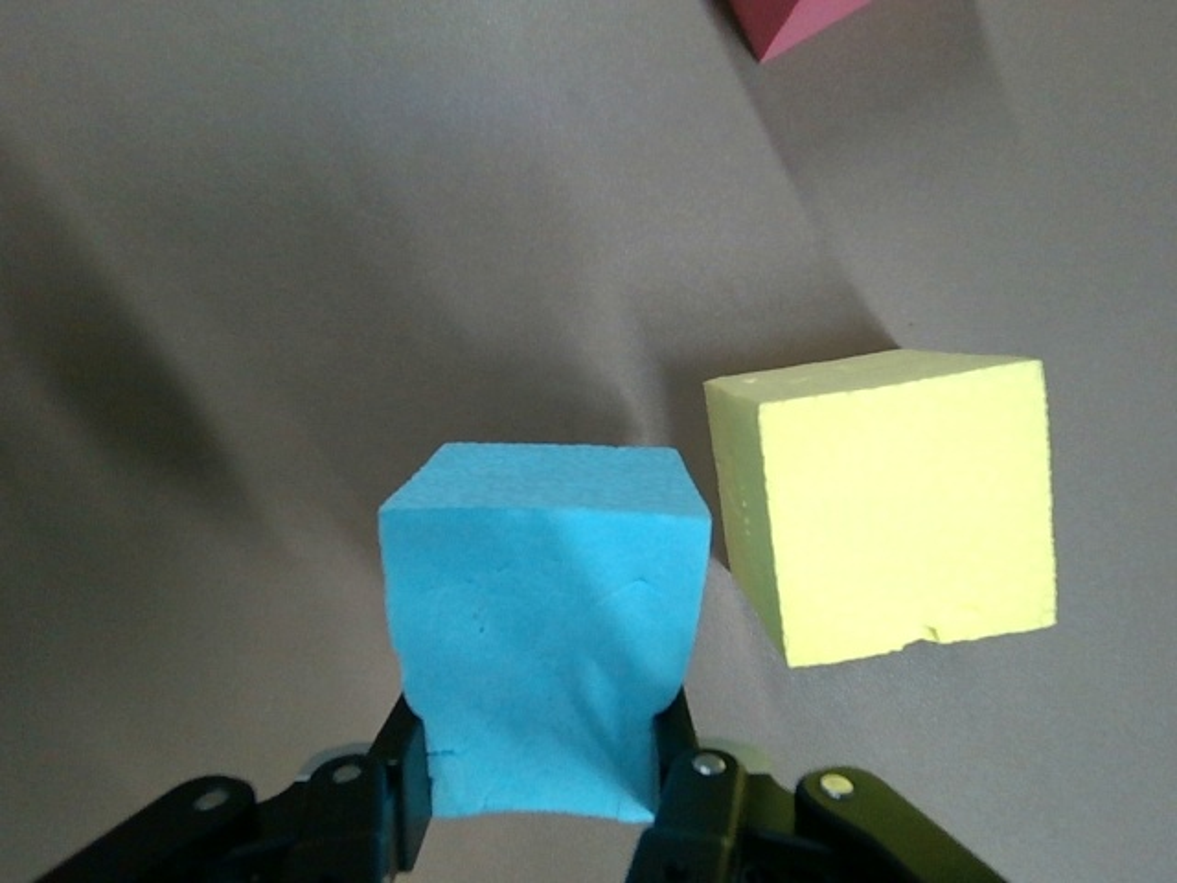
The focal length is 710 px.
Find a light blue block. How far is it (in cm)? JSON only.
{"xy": [545, 565], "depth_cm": 12.5}
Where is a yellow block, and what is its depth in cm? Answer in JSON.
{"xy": [885, 477], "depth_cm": 14.5}
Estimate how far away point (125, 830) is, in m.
0.100
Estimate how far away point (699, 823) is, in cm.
9.7
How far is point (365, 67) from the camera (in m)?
0.189
